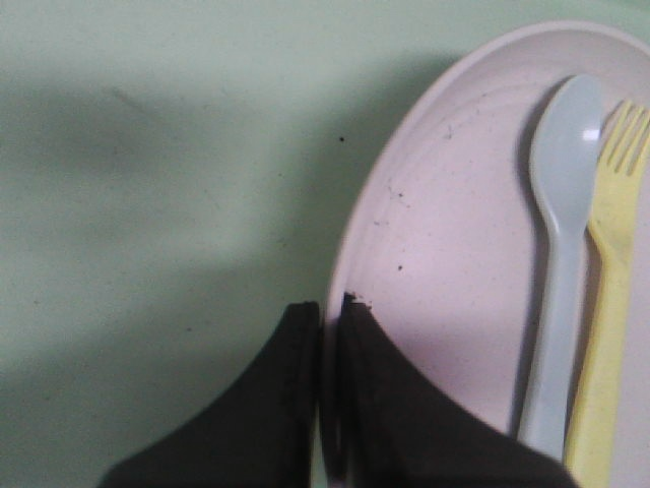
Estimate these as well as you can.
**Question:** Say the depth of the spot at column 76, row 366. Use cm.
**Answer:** roughly 13.1 cm

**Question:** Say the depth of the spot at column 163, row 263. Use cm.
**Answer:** roughly 14.6 cm

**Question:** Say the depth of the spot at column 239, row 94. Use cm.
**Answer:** roughly 16.8 cm

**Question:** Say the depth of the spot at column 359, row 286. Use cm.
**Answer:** roughly 14.1 cm

